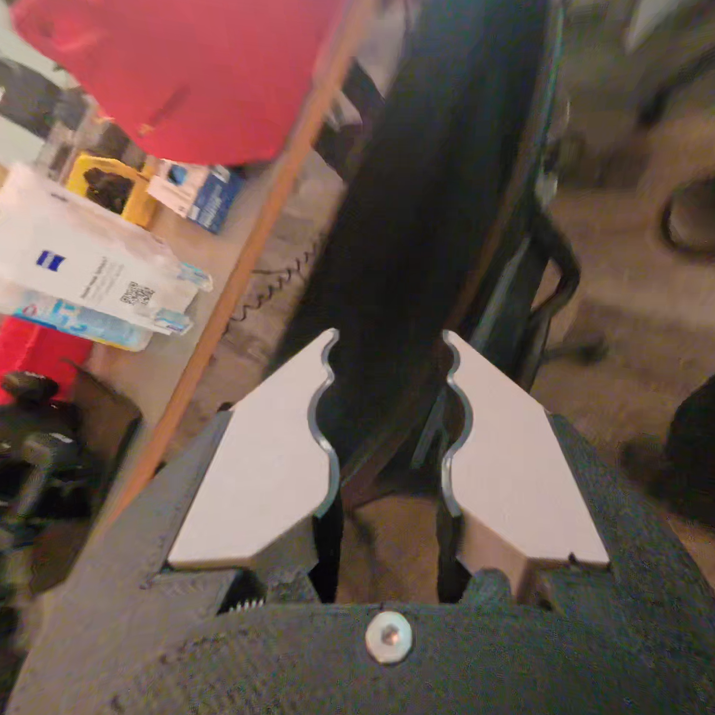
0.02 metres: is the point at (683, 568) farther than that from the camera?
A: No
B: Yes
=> B
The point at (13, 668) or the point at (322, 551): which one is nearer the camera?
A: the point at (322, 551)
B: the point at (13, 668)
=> A
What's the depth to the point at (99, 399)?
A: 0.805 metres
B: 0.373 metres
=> A
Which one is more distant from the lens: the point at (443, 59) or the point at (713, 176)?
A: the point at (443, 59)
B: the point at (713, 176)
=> B
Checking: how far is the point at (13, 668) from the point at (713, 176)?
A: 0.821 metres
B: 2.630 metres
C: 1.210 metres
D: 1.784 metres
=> B
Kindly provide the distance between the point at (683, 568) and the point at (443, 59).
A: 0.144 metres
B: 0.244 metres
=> B
